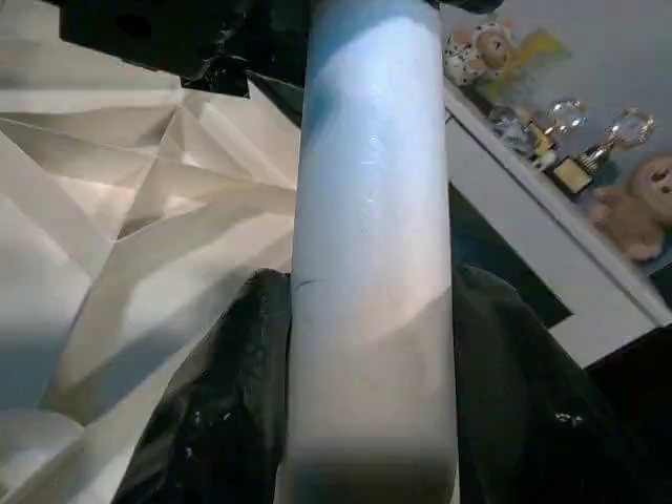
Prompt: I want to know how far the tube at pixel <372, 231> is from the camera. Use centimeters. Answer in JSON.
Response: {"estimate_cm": 9.4}

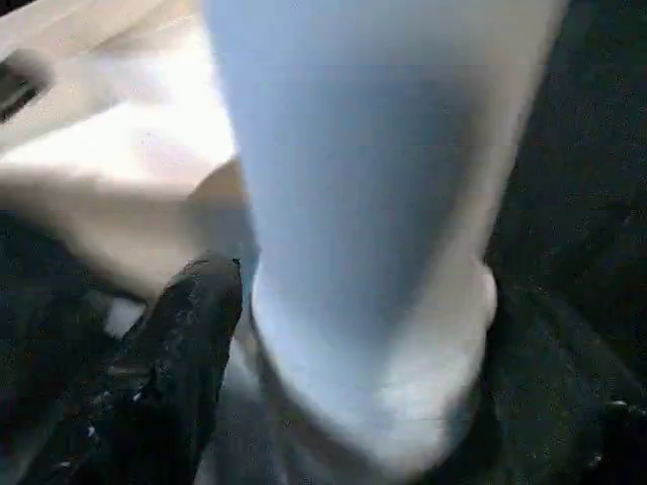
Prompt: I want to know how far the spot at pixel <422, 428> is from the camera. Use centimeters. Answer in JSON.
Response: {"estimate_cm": 8.0}

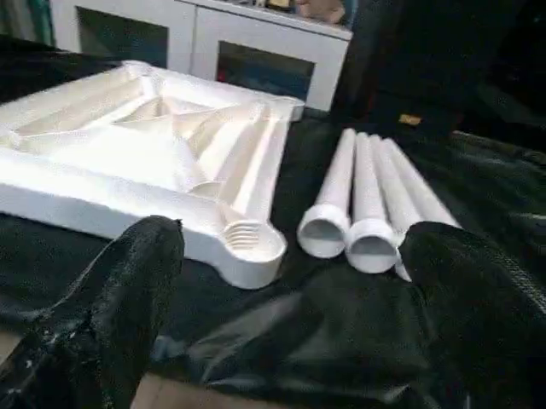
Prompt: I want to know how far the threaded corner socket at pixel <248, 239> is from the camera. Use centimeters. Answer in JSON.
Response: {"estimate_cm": 34.0}

